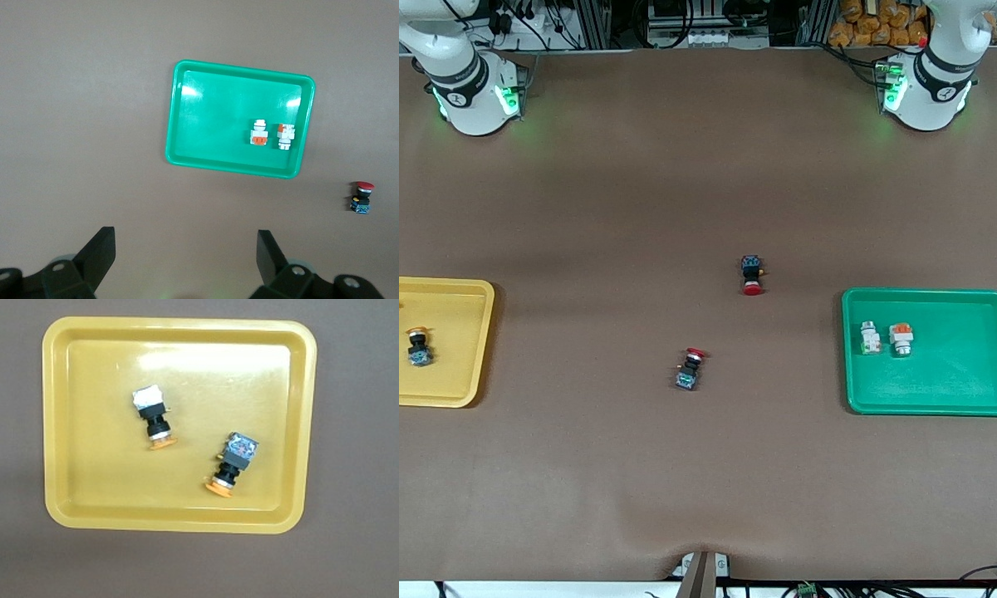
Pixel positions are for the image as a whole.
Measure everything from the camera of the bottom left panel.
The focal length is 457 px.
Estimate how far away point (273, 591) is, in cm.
62.5
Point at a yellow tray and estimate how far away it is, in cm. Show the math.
Position in the image: (102, 438)
Edges: (44, 421), (310, 428)
Apparent size = √((310 - 44)² + (428 - 421)²) = 266 px
True size ≈ 33.0 cm
Depth = focal length · true size / apparent size = 457 · 33.0 / 266 = 56.7 cm
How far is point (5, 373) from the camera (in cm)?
58.6
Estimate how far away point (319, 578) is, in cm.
61.9
